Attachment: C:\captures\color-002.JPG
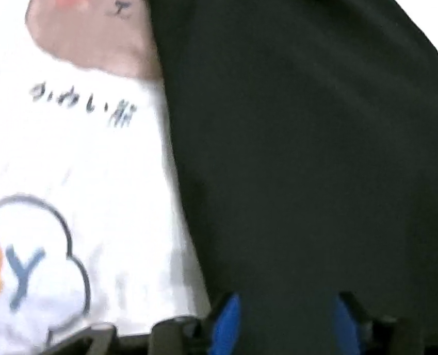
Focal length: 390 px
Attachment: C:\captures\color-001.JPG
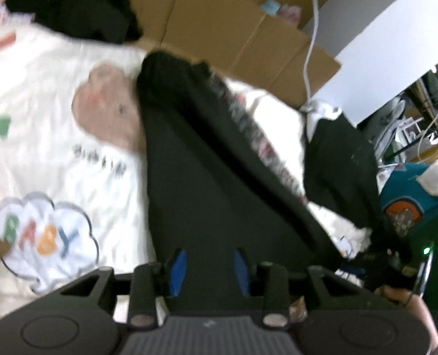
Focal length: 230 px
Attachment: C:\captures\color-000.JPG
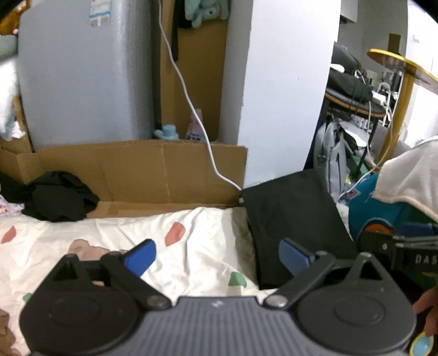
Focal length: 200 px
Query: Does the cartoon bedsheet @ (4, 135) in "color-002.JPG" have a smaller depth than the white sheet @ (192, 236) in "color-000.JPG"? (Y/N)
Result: Y
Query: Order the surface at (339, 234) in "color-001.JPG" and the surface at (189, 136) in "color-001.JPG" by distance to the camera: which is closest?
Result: surface at (189, 136) in "color-001.JPG"
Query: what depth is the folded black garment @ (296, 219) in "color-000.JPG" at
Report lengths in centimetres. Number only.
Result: 50.3
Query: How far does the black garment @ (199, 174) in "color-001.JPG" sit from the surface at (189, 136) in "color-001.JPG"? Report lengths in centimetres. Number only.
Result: 7.0
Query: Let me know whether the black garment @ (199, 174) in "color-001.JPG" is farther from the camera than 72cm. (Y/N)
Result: N
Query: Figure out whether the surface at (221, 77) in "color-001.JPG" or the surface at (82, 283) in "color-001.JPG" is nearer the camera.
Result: surface at (82, 283) in "color-001.JPG"
